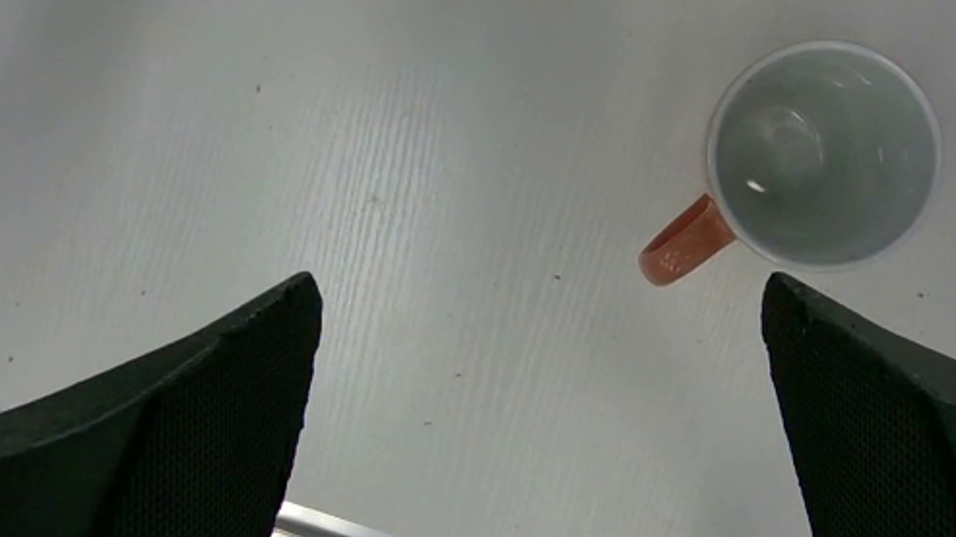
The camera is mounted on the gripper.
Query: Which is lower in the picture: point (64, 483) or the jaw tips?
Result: Point (64, 483)
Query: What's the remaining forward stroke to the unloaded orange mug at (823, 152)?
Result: 160 mm
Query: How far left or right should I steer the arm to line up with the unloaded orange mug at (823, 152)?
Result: Right 133 mm
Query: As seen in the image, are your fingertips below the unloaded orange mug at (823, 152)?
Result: Yes
